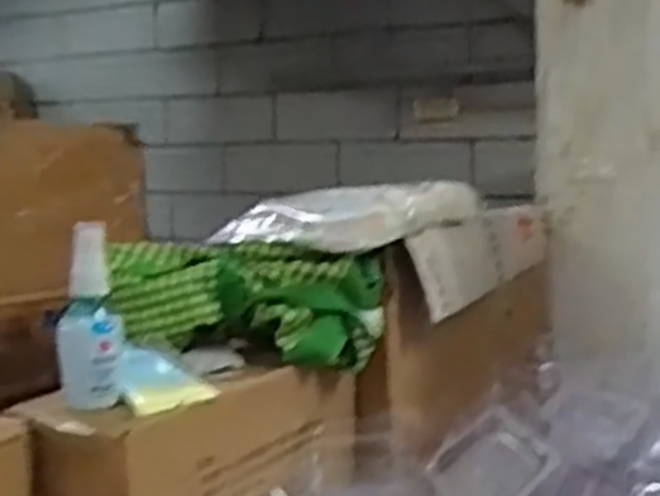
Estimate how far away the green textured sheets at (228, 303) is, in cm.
72.2
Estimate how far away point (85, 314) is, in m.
0.57
